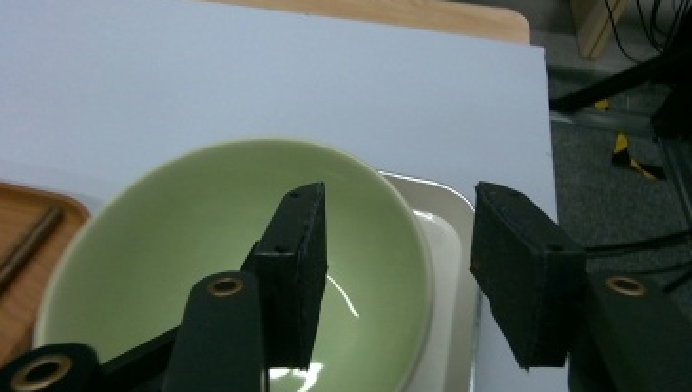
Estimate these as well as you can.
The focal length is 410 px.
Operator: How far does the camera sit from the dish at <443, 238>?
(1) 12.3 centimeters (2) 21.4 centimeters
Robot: (2) 21.4 centimeters
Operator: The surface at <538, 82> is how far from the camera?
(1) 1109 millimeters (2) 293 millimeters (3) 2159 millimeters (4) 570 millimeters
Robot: (2) 293 millimeters
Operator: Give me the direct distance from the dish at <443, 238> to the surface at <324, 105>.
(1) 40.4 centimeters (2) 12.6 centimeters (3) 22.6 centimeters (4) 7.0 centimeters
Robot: (2) 12.6 centimeters
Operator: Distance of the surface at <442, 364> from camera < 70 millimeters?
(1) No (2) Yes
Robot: (1) No
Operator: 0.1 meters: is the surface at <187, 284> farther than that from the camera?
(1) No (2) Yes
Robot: (2) Yes
